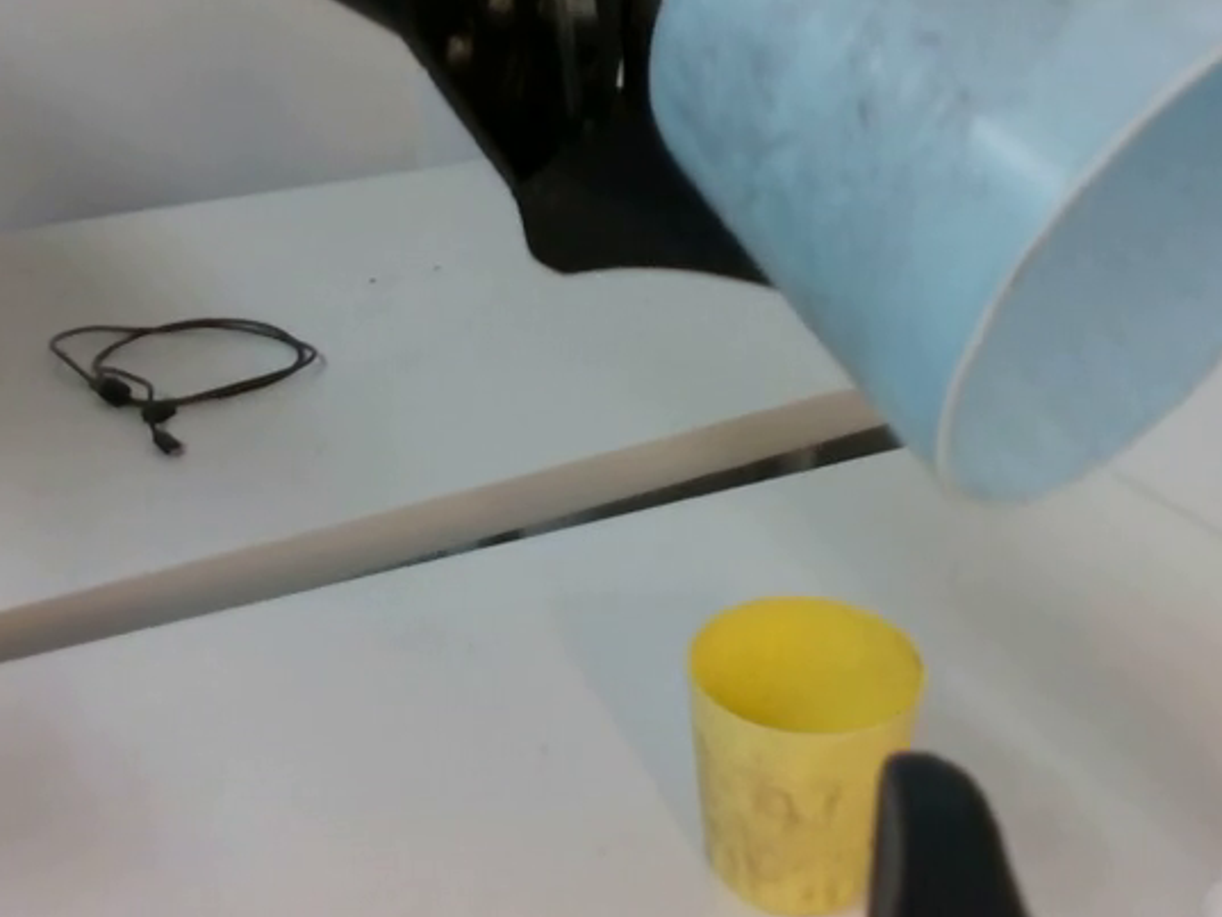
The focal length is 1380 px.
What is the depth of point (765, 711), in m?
0.490
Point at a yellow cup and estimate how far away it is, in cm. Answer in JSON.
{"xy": [804, 683], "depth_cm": 49.0}
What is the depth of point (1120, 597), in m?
0.646
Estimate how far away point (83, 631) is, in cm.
68.2
